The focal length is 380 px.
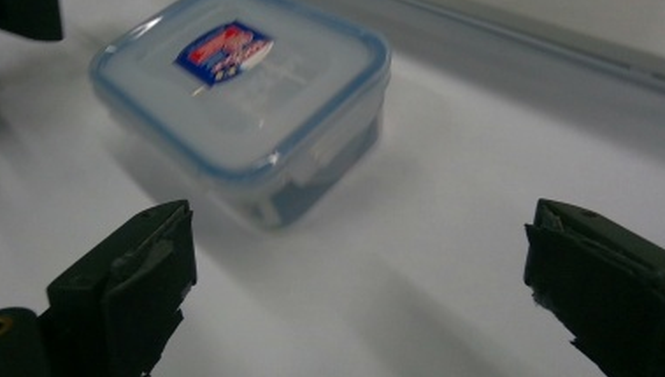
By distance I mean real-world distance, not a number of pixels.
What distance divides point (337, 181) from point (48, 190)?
0.515ft

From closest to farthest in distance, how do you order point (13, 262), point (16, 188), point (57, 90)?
point (13, 262), point (16, 188), point (57, 90)

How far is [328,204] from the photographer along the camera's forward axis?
0.174 meters

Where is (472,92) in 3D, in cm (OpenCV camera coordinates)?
(7.3, -5.0, 20.0)

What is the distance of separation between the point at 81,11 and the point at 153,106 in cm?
23.2

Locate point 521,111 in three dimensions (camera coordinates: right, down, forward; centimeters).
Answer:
(9.3, -3.8, 18.8)

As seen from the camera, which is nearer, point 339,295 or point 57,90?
point 339,295

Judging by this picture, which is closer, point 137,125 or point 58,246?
point 137,125

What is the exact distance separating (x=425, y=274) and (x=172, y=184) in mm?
130

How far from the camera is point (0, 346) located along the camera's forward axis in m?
0.053

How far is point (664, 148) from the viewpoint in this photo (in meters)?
0.166

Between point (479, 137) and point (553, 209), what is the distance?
0.104 metres

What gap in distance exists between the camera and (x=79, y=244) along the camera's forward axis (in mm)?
180

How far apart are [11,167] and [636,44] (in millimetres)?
334

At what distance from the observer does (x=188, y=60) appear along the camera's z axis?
16.3 cm

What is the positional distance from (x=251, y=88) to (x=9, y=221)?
0.506 ft

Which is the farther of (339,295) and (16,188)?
(16,188)

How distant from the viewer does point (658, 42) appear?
0.180 m

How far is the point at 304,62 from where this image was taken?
0.499 feet

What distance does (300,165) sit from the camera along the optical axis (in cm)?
13.5

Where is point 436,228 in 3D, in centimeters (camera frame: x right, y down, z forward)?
(4.3, 1.7, 16.0)

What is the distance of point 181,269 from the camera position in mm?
82

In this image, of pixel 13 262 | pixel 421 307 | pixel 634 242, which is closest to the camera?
pixel 634 242
